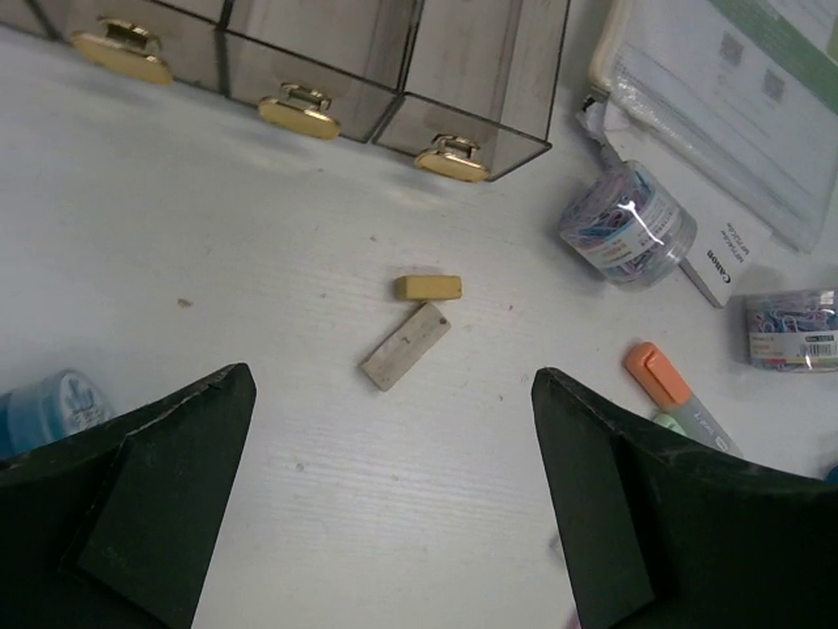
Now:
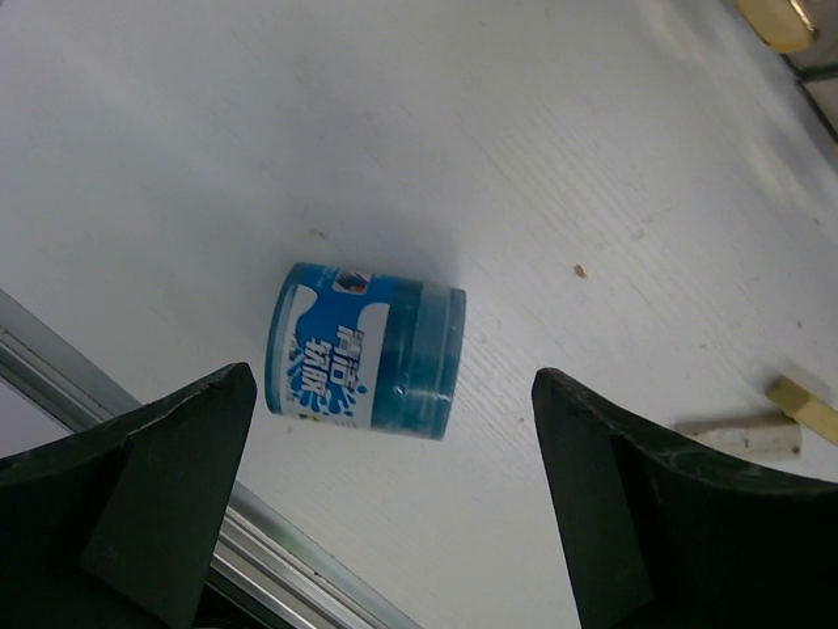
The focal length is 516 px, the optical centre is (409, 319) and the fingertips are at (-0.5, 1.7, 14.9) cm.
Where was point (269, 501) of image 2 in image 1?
out of view
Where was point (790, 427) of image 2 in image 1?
[423, 308]
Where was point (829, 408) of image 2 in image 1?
[442, 276]
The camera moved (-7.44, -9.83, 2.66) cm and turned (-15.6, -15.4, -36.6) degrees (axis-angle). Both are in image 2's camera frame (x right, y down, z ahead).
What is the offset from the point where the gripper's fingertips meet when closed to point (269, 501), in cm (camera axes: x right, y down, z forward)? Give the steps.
Match in image 1: out of view, so can't triangulate
Estimated depth ≈ 28.6 cm
Right of the camera = (x - centre x) · depth / focal length = (269 - 409) · 28.6 / 516 = -7.8 cm
Down from the camera = (y - centre y) · depth / focal length = (501 - 319) · 28.6 / 516 = 10.1 cm
From the fingertips = (right, down, depth) - fingertips = (-7.8, 10.1, 28.6) - (-0.5, 1.7, 14.9) = (-7.3, 8.4, 13.7) cm
Between the fingers? no
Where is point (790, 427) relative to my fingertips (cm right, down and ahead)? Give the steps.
Match in image 1: (423, 308)
Lens distortion: small
Without the rotation = (423, 308) rotated by (15.6, 15.4, 36.6) degrees = (611, 226)
Parallax in y = 226 - 427 = -201 px
Pixels from centre = 226 - 319 = -93 px
Depth = (focal length · move down - pixels from centre · move ahead) / parallax = (516 · (-9.83) - (-93) · 2.66) / (-201) = (-5072.28 - (-247.38)) / (-201) = -4824.9 / (-201) = 24.0 cm
Right of the camera ≈ 18.0 cm
Down from the camera ≈ 5.1 cm
From the fingertips = (right, down, depth) - fingertips = (18.0, 5.1, 24.0) - (-0.5, 1.7, 14.9) = (18.5, 3.4, 9.1) cm
Between the fingers? no
